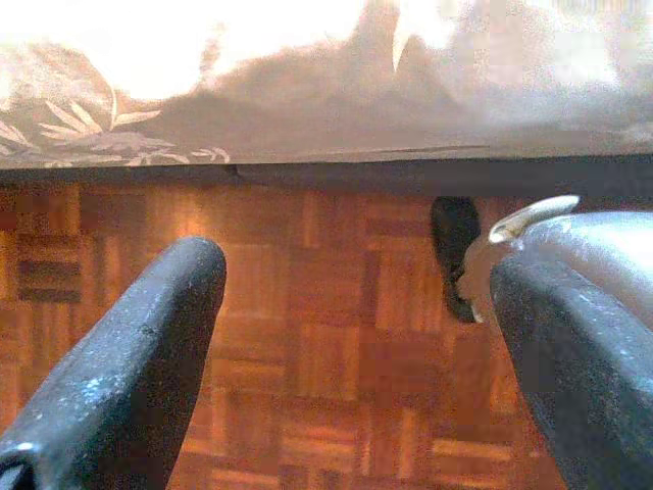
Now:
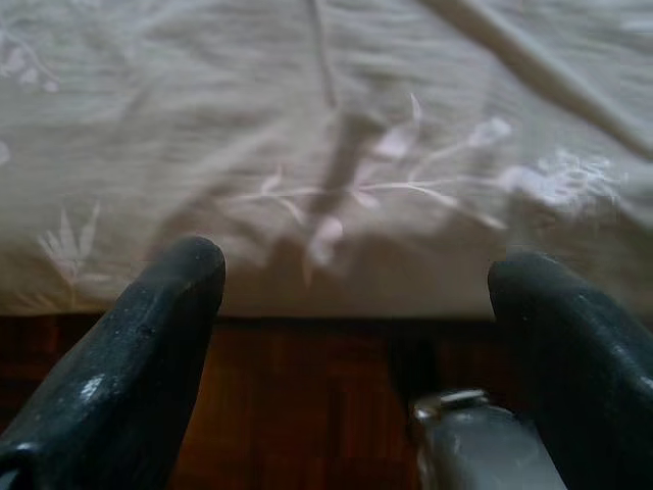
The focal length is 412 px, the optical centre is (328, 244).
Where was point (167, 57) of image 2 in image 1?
out of view
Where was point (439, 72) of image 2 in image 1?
out of view
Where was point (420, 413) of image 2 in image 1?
[497, 237]
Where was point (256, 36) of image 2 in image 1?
out of view
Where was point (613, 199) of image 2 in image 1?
out of view
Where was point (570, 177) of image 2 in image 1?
out of view
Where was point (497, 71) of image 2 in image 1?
out of view
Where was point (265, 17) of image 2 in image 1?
out of view
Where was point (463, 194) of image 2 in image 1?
out of view
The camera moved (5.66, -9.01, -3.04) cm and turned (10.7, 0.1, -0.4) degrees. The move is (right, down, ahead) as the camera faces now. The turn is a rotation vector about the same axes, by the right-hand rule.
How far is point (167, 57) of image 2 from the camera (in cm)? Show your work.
Same point in image 1: out of view, so can't triangulate
Depth by eye ≈ 28.6 cm
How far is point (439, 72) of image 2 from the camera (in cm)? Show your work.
Same point in image 1: out of view, so can't triangulate
Depth by eye ≈ 25.6 cm
